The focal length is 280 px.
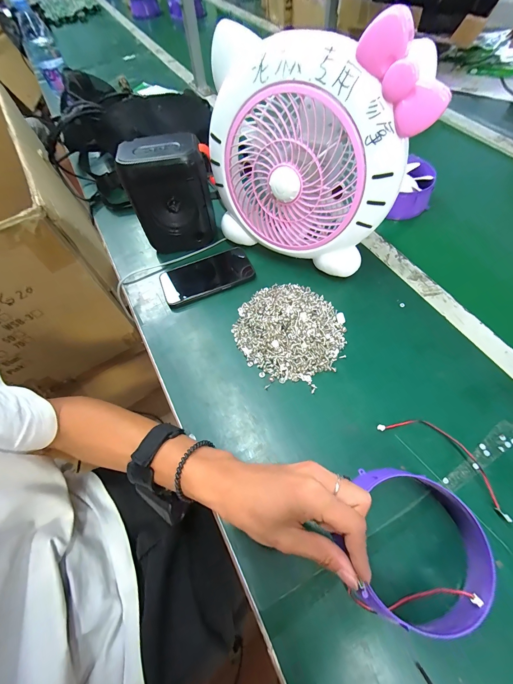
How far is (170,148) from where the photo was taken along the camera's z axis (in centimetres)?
38.9

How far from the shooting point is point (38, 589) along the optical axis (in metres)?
0.29

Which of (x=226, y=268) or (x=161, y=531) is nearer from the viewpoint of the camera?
(x=161, y=531)

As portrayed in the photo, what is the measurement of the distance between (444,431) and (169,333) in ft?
1.25

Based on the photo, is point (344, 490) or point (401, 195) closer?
point (344, 490)

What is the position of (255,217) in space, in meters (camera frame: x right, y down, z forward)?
(-0.002, -0.189, 0.420)

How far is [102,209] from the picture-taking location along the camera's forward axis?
554 mm

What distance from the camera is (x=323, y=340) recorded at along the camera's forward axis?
0.38 metres

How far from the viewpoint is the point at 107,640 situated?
1.083ft

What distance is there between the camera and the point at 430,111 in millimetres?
262

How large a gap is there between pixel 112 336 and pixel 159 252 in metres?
0.20

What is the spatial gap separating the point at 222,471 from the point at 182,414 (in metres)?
0.11

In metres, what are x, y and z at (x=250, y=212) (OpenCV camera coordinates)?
(-0.008, -0.195, 0.417)

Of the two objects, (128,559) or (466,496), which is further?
(128,559)

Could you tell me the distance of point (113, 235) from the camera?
0.53 m

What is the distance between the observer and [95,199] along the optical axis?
0.56m

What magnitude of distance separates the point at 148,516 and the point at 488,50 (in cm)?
124.7

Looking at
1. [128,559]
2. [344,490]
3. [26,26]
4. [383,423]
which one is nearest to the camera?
[344,490]

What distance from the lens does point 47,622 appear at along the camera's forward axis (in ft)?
0.94

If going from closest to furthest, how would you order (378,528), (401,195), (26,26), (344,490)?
(344,490)
(378,528)
(401,195)
(26,26)

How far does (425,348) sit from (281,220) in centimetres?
27.1

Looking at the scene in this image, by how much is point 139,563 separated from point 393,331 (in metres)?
0.47

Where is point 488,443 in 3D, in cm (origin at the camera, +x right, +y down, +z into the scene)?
(26.6, 11.6, 31.7)
